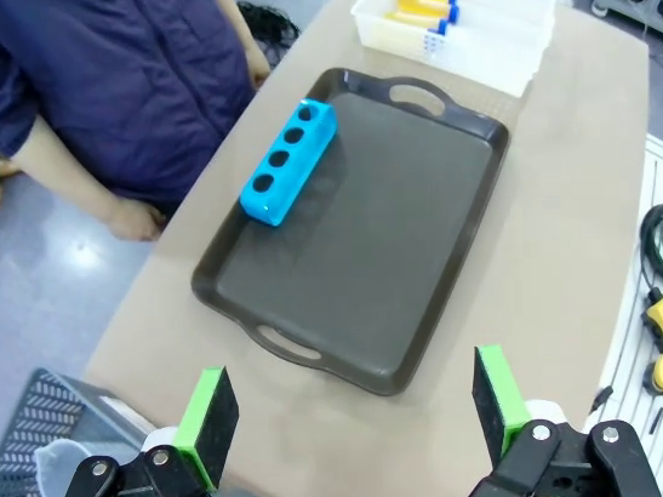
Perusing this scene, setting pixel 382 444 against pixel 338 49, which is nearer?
pixel 382 444

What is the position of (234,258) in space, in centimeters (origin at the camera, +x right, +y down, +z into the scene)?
(-12.3, 1.3, 55.3)

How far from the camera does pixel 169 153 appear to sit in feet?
2.051

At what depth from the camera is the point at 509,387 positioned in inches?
4.31

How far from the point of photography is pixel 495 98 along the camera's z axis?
1.982 feet

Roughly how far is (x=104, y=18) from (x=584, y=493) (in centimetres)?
59.7

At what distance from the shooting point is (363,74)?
24.06 inches

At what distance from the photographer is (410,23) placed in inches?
26.41

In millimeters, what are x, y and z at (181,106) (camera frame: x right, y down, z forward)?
(-218, -208, 593)

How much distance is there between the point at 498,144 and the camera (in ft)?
1.839

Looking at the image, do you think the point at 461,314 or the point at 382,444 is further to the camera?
the point at 461,314

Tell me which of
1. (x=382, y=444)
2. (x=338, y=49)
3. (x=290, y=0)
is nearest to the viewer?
(x=382, y=444)

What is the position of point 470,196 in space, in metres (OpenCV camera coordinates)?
(0.180, -0.066, 0.547)

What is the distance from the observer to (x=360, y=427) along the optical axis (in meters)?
0.466

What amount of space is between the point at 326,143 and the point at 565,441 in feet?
1.756

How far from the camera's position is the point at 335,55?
66.6 centimetres

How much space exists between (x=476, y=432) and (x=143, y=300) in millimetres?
448

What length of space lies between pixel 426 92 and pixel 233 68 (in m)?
0.304

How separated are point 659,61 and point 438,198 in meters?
2.096

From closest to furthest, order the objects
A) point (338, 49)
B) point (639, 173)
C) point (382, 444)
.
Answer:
point (382, 444) < point (639, 173) < point (338, 49)

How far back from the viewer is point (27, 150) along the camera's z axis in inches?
19.15

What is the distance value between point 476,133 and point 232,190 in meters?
0.350

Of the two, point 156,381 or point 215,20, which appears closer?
point 156,381
